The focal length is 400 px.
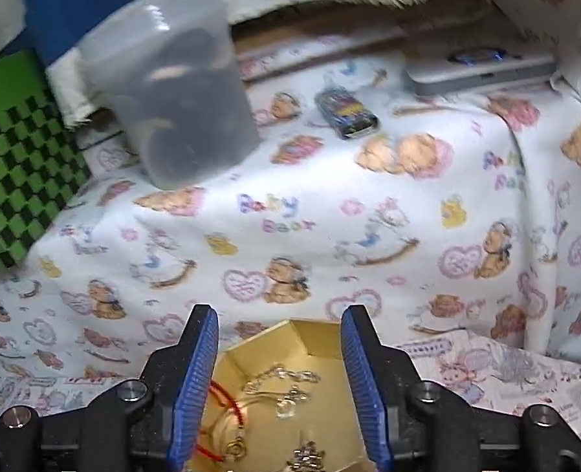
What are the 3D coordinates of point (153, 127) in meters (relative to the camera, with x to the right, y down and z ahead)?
(-0.077, -0.060, 0.208)

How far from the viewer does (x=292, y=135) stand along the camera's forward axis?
238mm

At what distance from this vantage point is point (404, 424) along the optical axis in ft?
0.233

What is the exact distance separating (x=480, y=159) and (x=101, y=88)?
8.41 inches

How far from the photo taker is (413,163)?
18.9 cm

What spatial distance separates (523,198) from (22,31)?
413 millimetres

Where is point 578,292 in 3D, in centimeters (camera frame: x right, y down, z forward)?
(21.5, 4.5, 23.7)

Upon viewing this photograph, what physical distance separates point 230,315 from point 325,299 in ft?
0.208

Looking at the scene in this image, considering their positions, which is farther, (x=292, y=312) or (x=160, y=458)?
(x=292, y=312)

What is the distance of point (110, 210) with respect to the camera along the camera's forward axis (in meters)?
0.231

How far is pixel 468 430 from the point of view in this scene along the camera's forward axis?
0.063m

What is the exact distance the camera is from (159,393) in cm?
7.8

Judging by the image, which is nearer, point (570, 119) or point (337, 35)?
point (570, 119)

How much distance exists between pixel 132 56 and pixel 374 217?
0.153m

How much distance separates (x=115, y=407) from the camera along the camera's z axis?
0.069m

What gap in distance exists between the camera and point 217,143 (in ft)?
0.718

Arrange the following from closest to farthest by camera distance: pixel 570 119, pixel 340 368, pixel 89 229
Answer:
1. pixel 570 119
2. pixel 89 229
3. pixel 340 368

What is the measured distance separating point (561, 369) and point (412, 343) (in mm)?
111

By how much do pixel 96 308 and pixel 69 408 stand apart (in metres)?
0.116

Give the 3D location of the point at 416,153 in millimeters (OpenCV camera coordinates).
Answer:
(63, -40, 188)

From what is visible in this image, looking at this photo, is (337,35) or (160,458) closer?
(160,458)

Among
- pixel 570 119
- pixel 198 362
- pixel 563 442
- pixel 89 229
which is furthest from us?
pixel 89 229

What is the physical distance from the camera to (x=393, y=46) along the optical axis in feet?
0.862
